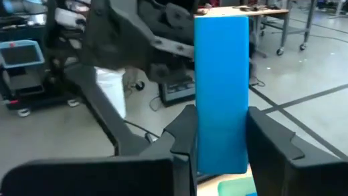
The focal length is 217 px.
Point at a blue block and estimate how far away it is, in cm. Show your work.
Position in the image: (221, 82)
Opposite edges: (221, 16), (221, 173)
Span in pixels = 173 - 16 = 157 px
True span ~ 6.9 cm
Depth = focal length * true span / span in pixels = 217 * 6.9 / 157 = 9.5 cm
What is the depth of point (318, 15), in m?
6.218
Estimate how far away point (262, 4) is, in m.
3.831
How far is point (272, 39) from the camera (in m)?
4.404
